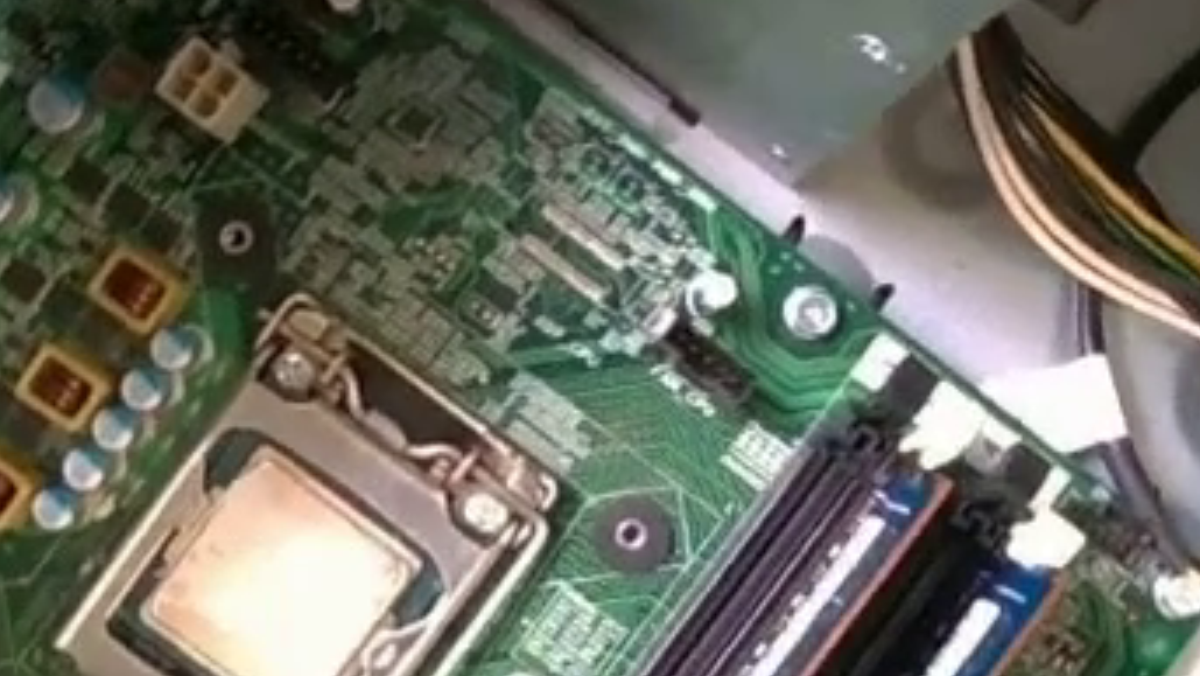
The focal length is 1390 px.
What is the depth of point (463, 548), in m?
0.207
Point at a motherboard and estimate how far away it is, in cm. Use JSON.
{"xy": [190, 467], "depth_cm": 20.7}
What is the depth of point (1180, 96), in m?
0.221
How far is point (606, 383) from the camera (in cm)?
21.2
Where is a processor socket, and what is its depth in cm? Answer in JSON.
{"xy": [351, 527], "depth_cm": 20.7}
